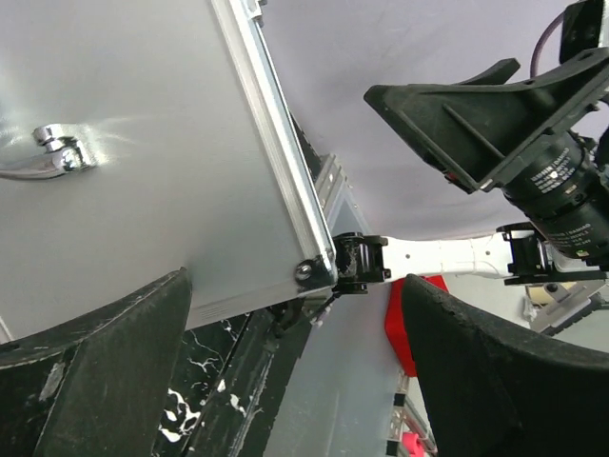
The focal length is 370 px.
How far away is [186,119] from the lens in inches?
5.55

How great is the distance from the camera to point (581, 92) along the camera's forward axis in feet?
0.69

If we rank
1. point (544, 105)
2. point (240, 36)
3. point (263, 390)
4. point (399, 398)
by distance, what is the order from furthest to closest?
point (399, 398) → point (263, 390) → point (544, 105) → point (240, 36)

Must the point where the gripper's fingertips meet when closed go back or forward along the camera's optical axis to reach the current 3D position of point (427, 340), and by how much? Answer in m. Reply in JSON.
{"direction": "back", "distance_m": 0.035}

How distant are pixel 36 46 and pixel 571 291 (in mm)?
861

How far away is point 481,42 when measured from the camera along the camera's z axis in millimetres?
561

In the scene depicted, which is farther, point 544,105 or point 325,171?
point 325,171

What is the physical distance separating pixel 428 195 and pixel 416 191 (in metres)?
0.03

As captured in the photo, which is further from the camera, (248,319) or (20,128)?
(248,319)

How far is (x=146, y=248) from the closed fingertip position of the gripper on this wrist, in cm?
6.1

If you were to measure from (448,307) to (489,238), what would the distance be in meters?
0.49

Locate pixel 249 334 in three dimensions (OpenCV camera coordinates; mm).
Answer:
(-64, 139, 502)

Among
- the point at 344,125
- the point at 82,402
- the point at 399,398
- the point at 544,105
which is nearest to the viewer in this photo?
the point at 82,402

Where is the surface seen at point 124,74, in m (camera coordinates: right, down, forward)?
(-0.065, -0.059, 0.139)

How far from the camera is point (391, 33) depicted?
1.936 feet

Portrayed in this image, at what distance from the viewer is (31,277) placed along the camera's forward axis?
0.16 meters

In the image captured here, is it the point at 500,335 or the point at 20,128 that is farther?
the point at 20,128

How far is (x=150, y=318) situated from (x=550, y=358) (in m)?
0.10

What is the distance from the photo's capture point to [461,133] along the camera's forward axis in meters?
0.23

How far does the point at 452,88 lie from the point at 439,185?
574 millimetres

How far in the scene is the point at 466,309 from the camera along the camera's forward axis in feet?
0.33

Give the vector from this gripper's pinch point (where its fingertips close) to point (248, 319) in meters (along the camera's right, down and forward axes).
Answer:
(-0.065, 0.101, 0.359)

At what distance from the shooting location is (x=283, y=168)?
0.462 feet

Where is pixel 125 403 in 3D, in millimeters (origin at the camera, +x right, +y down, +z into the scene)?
(-44, 43, 93)

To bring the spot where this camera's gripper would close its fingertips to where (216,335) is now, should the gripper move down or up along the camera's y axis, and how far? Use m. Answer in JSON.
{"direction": "down", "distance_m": 0.108}

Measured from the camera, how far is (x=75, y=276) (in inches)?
6.15

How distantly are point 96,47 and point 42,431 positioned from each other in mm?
130
